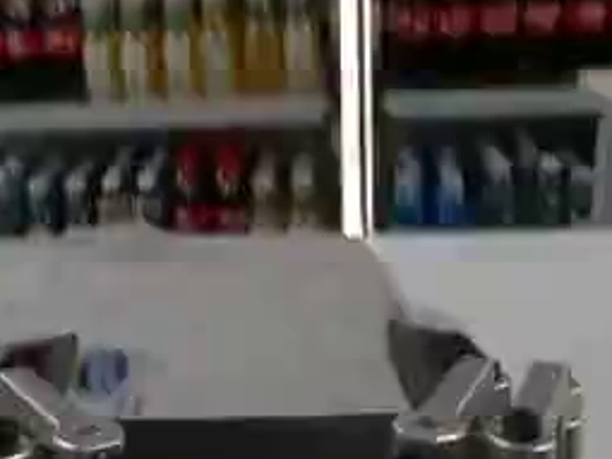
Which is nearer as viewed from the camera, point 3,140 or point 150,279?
point 150,279

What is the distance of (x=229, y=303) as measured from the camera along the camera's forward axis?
0.489 metres

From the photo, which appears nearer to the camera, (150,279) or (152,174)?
(150,279)

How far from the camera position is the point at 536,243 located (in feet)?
1.848

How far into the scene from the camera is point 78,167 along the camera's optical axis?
1453mm

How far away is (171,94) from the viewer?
1340mm

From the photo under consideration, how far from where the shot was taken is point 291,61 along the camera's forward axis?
133.4 centimetres

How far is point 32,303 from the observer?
0.486 metres

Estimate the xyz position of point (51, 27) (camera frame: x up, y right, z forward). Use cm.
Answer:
(34.8, -44.1, 131.6)

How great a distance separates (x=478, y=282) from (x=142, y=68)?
954 millimetres

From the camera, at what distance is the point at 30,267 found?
52.6cm

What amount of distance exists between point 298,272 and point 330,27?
33.63 inches

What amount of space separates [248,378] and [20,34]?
109.3 cm

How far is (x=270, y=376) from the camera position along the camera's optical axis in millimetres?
426

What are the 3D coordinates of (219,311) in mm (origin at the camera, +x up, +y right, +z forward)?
(-49, -54, 481)

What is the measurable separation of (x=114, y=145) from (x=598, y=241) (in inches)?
40.94

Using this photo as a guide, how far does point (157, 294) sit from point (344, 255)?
0.130 meters

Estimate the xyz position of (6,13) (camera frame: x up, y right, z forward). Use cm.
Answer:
(37.4, -52.2, 131.0)

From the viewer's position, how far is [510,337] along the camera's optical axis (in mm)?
465

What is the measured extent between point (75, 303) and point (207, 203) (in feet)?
3.054
